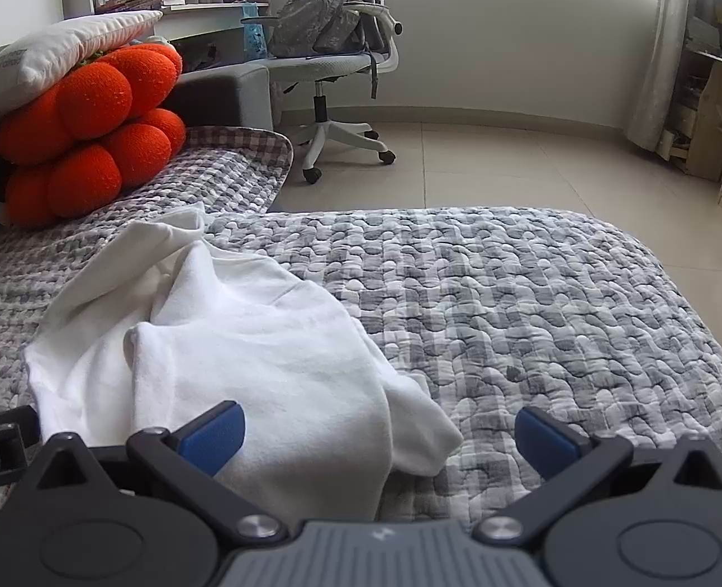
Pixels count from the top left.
Please report how much more distance separates the camera from point (626, 135) than from point (239, 45). It's 29 cm farther away.
In three-dimensional space, how far apart are point (224, 14) and point (239, 45)? Looks like 25 cm.
Point (430, 244) or point (224, 14), farther from camera? Point (224, 14), it's more distant.
how far apart point (697, 152) and point (258, 55) ~227 cm
the camera and point (258, 55) more than 81 cm apart? yes
More than 300 cm between the camera and point (697, 152)? no
